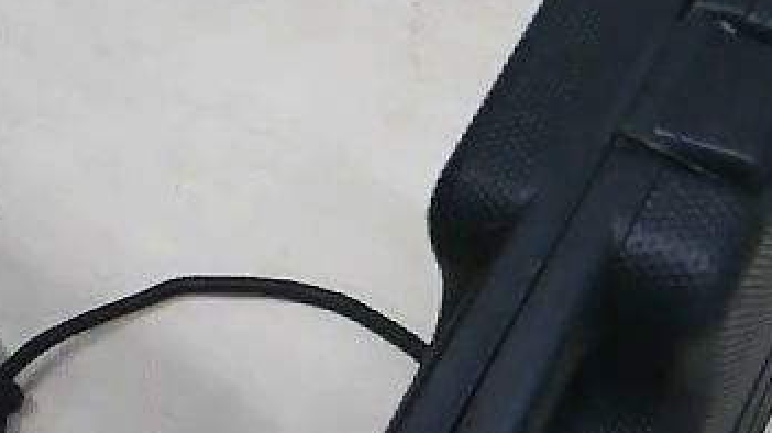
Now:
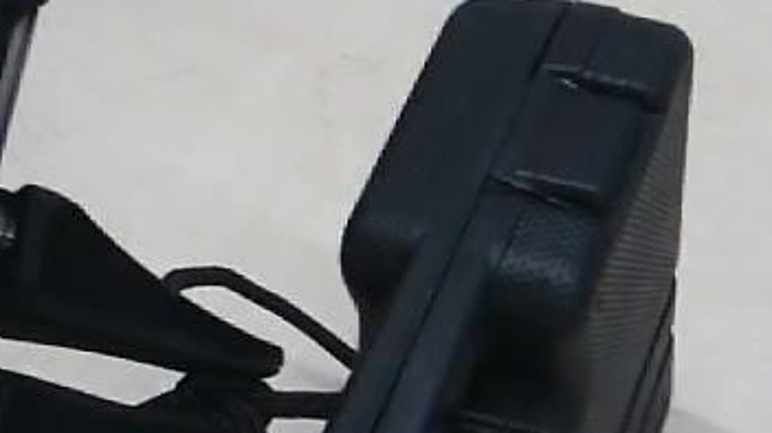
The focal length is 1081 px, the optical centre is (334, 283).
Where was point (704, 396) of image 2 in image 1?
out of view
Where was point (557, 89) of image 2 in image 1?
[712, 33]
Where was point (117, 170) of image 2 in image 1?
[190, 95]
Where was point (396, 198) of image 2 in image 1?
[503, 151]
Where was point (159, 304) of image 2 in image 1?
moved
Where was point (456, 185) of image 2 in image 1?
[577, 141]
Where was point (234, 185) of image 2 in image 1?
[312, 121]
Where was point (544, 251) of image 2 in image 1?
[680, 230]
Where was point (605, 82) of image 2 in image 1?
out of view
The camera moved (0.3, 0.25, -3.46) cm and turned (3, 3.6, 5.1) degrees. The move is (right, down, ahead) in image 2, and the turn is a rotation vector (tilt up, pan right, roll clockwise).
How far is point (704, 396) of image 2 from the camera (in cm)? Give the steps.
Same point in image 1: out of view, so can't triangulate
Depth by eye: about 42.0 cm
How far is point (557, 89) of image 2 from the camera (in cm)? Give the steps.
Same point in image 1: (712, 33)
Lens distortion: small
Corrected for the turn = (712, 33) rotated by (-3, -3.6, -5.1) degrees = (613, 68)
Parallax in x = 613 - 557 = 56 px
Pixels from centre = 613 - 334 = 279 px
Depth = (focal length * move right - pixels from centre * move ahead) / parallax = (1081 * 0.3 - 279 * (-3.46)) / 56 = (324.3 - (-965.34)) / 56 = 1289.64 / 56 = 23.0 cm
